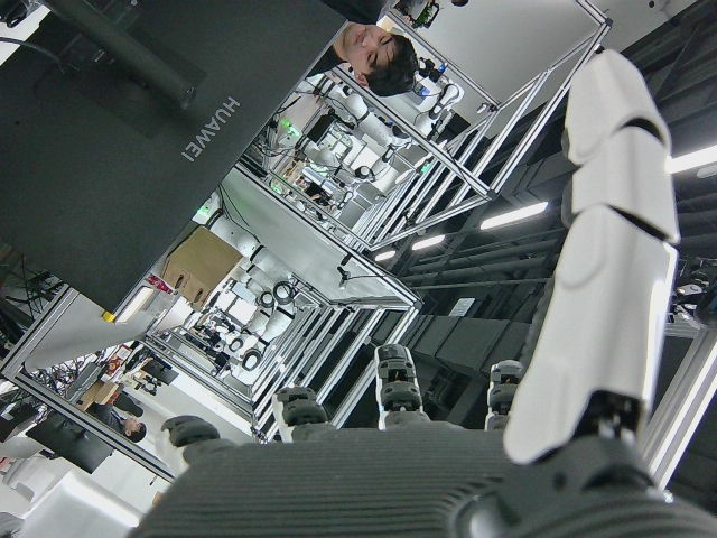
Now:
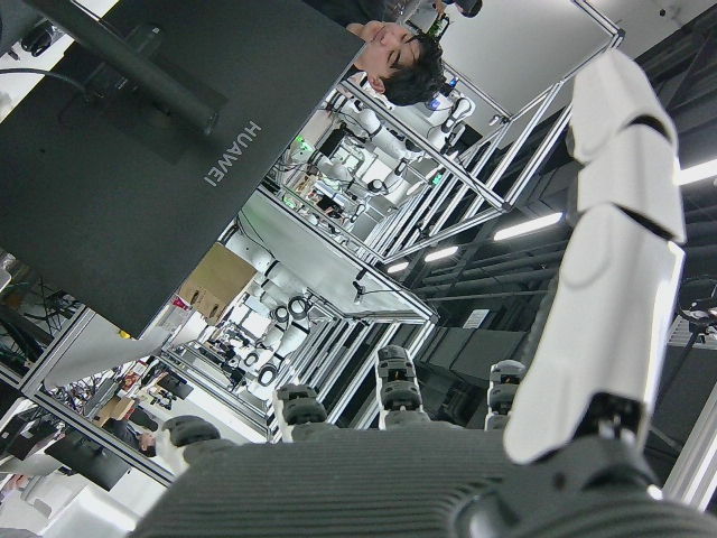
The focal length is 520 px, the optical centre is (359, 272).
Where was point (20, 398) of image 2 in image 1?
[1, 380]
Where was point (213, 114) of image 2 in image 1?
[190, 88]
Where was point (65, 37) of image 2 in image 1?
[41, 8]
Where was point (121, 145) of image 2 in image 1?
[97, 118]
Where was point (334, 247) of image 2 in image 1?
[321, 233]
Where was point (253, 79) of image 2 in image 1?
[232, 54]
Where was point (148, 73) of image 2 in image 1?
[124, 44]
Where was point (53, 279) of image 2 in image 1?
[27, 252]
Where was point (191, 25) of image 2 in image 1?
out of view
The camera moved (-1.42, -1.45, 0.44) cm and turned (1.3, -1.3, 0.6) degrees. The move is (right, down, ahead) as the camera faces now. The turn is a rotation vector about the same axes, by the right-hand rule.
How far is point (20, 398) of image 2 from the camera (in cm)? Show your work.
In image 1: (1, 380)
Lens distortion: small
With the camera's turn undone = (1, 380) rotated by (-1.3, 1.3, -0.6) degrees = (18, 394)
Disparity in y = 394 − 398 = -4 px, too small to triangulate
Depth by eye ≈ 182.3 cm
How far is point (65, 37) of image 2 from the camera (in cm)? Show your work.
In image 1: (41, 8)
Lens distortion: small
With the camera's turn undone = (41, 8) rotated by (-1.3, 1.3, -0.6) degrees = (58, 29)
Disparity in y = 29 − 37 = -8 px, too small to triangulate
Depth by eye ≈ 82.6 cm
